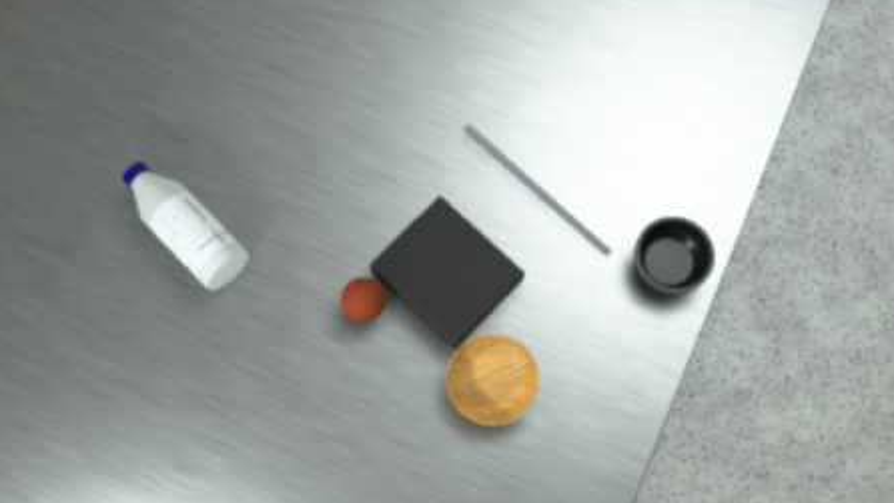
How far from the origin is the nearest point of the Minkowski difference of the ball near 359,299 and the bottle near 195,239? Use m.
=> 0.107 m
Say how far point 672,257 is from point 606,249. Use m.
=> 0.072 m
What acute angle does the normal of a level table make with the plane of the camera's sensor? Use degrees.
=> 72°
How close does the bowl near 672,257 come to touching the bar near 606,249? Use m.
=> 0.023 m
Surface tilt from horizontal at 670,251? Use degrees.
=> 1°
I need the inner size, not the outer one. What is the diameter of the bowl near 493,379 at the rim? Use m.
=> 0.092 m
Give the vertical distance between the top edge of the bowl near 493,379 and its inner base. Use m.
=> 0.020 m
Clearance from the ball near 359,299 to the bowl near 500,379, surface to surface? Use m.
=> 0.087 m
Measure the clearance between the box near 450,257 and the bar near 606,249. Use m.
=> 0.081 m
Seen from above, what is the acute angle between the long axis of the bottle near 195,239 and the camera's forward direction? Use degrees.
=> 48°
